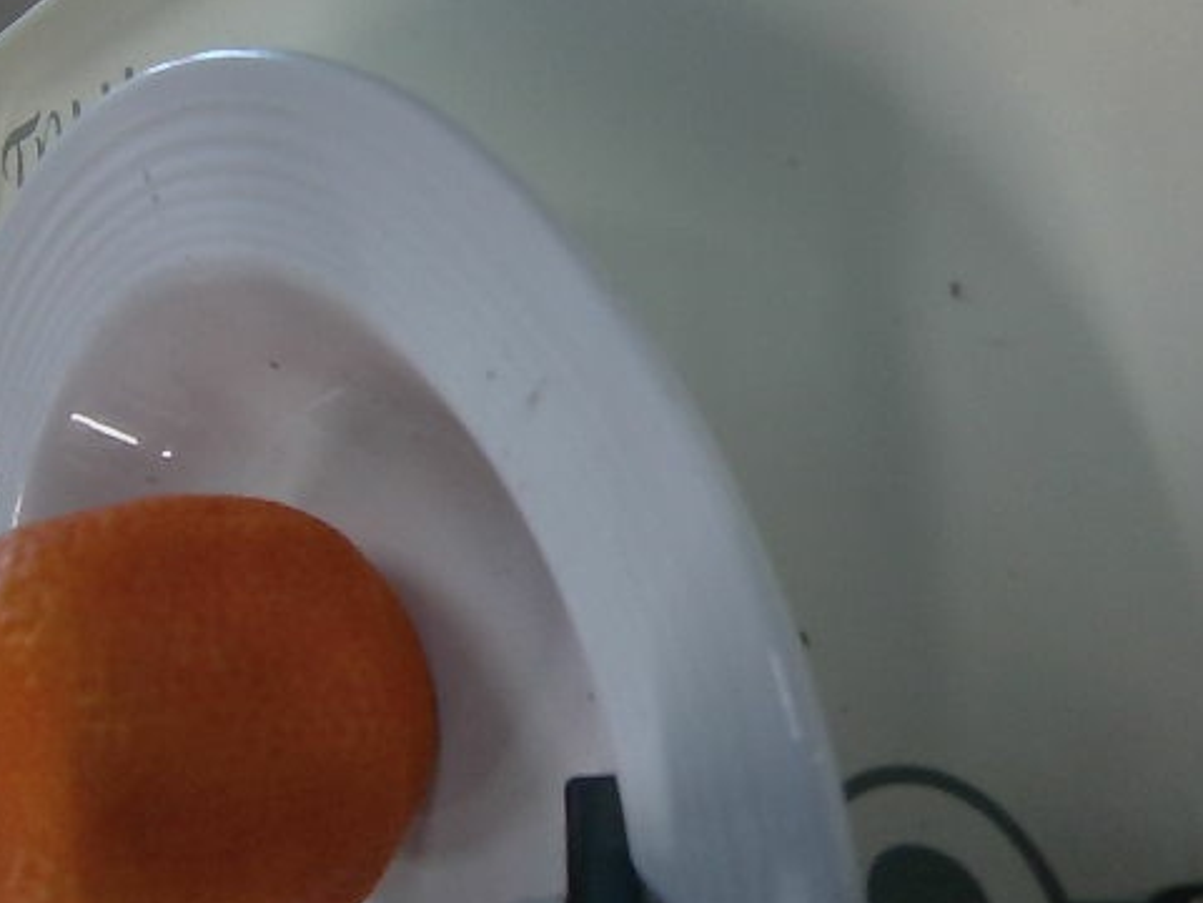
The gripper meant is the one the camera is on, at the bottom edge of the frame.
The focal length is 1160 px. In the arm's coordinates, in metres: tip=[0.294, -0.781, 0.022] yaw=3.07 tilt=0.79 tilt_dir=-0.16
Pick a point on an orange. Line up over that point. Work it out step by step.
Orange: pixel (159, 768)
Where the gripper would land: (704, 830)
Offset right in the picture ≈ -0.043 m
Offset up in the picture ≈ 0.015 m
Picture right, in the arm's axes = (cos(yaw), sin(yaw)) = (cos(3.07), sin(3.07)) = (-0.997, 0.072)
Picture up, in the arm's axes = (-sin(yaw), cos(yaw)) = (-0.072, -0.997)
Move = offset right · picture right + offset up · picture up = -0.043 · (-0.997, 0.072) + 0.015 · (-0.072, -0.997) = (0.042, -0.018) m
New position = tip + move = (0.294, -0.781) + (0.042, -0.018) = (0.336, -0.799) m
Distance to move = √(0.042² + (-0.018)²) = 0.046 m
Lined up before the move (within 0.02 m)? 0.046 ≥ 0.02, so no
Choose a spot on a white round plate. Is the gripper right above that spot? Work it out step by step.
White round plate: pixel (264, 282)
Where the gripper would land: (704, 830)
Offset right in the picture ≈ -0.041 m
Offset up in the picture ≈ 0.081 m
Picture right, in the arm's axes = (cos(yaw), sin(yaw)) = (cos(3.07), sin(3.07)) = (-0.997, 0.072)
Picture up, in the arm's axes = (-sin(yaw), cos(yaw)) = (-0.072, -0.997)
Move = offset right · picture right + offset up · picture up = -0.041 · (-0.997, 0.072) + 0.081 · (-0.072, -0.997) = (0.035, -0.084) m
New position = tip + move = (0.294, -0.781) + (0.035, -0.084) = (0.329, -0.865) m
Distance to move = √(0.035² + (-0.084)²) = 0.091 m
Lined up (within 0.02 m)? 0.091 ≥ 0.02, so no
